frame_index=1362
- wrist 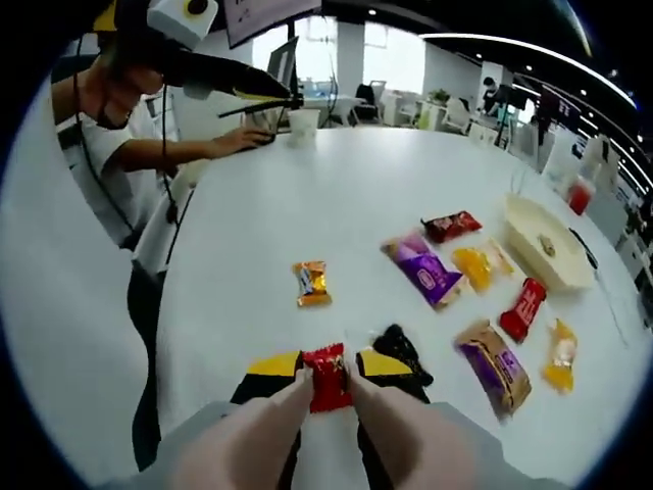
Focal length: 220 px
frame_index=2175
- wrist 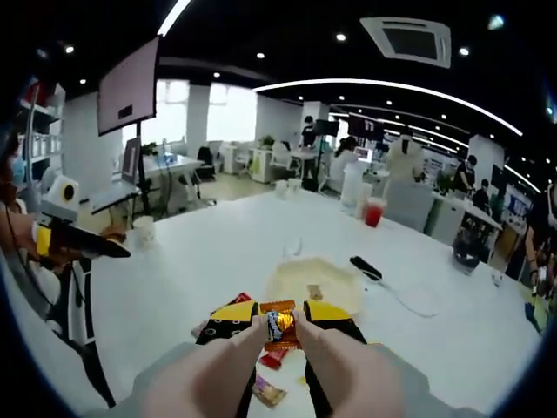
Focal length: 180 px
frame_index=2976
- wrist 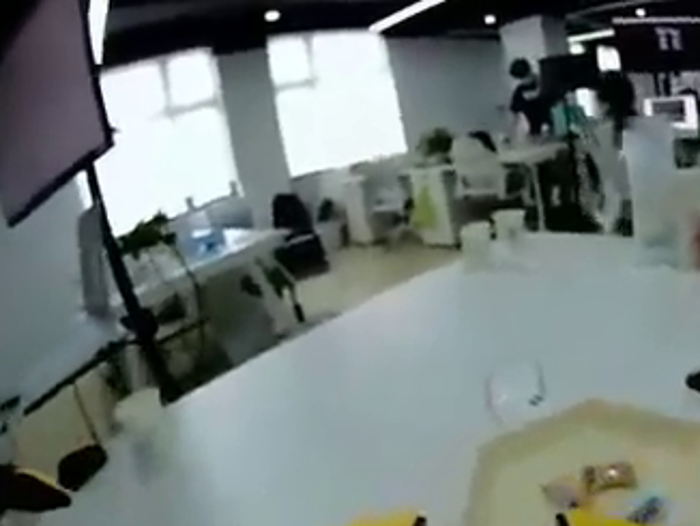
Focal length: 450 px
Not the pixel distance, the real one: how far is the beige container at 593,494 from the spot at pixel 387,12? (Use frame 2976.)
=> About 5998 millimeters apart.
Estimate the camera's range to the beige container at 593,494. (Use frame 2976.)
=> Roughly 280 millimeters from the viewpoint.
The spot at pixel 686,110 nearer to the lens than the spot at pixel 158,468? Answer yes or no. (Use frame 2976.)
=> No.
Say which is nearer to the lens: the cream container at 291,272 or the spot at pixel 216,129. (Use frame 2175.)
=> The cream container at 291,272 is closer.
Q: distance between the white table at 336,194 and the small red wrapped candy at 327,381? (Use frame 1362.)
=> It's about 236 millimeters.
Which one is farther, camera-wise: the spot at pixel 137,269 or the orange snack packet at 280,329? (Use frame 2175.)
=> The more distant is the spot at pixel 137,269.
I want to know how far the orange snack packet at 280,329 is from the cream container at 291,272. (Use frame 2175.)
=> Somewhere around 356 millimeters.
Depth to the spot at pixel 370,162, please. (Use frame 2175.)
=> 2616 millimeters or so.
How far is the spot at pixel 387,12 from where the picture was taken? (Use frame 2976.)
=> About 5224 millimeters from the camera.
